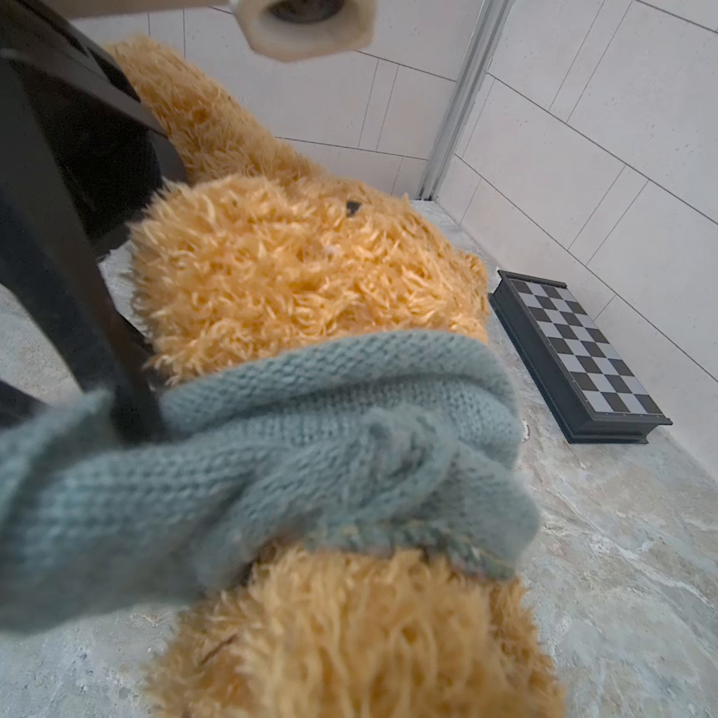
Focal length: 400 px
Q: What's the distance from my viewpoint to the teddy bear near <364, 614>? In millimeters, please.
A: 60 millimeters.
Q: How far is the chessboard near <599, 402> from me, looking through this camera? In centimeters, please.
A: 44.2 centimeters.
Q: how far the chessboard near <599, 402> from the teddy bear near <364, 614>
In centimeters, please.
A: 45.4 centimeters.
